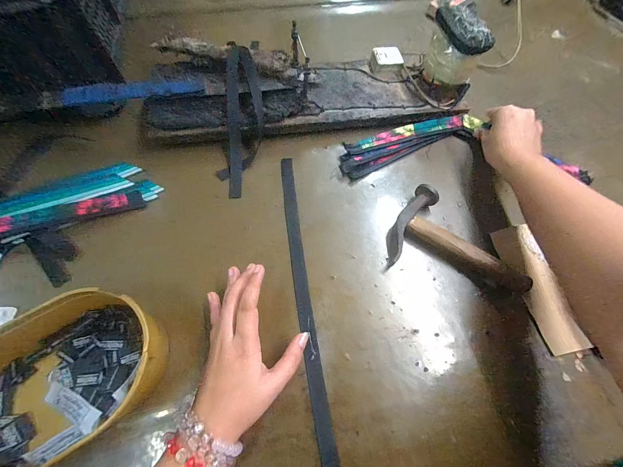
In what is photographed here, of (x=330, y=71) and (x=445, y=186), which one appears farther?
(x=330, y=71)

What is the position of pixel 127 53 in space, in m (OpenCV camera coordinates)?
(-0.338, -0.331, 0.494)

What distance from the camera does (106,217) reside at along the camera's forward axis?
356mm

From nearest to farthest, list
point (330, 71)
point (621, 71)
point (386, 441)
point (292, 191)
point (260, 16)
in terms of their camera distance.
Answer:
point (386, 441)
point (292, 191)
point (330, 71)
point (260, 16)
point (621, 71)

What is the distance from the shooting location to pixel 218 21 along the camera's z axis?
0.539 metres

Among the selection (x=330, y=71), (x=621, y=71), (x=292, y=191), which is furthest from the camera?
(x=621, y=71)

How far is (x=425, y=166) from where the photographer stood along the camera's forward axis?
0.422 metres

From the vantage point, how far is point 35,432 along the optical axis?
26.1cm

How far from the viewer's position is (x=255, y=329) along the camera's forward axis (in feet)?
0.839

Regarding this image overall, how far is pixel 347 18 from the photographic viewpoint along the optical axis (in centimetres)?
62.2

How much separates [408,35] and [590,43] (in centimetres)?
52.5

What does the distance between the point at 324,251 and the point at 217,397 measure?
0.194 meters

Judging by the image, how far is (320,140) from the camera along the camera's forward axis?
428mm

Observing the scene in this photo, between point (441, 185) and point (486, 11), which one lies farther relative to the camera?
point (486, 11)

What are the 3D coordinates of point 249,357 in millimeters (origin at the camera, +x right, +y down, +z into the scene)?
(-56, 114, 246)

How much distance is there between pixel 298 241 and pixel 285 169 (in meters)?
0.122

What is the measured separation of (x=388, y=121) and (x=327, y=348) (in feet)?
1.152

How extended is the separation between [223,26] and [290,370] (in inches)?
25.02

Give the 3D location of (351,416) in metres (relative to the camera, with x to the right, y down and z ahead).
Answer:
(0.041, 0.186, 0.273)

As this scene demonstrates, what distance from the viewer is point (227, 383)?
0.780 ft

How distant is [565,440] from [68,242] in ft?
1.952

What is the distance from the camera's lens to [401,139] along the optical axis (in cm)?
43.1

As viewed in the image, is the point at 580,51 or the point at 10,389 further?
the point at 580,51
